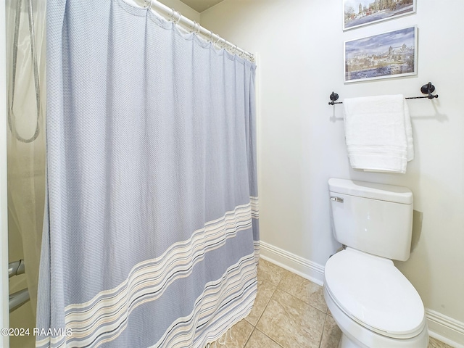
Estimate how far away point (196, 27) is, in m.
1.07
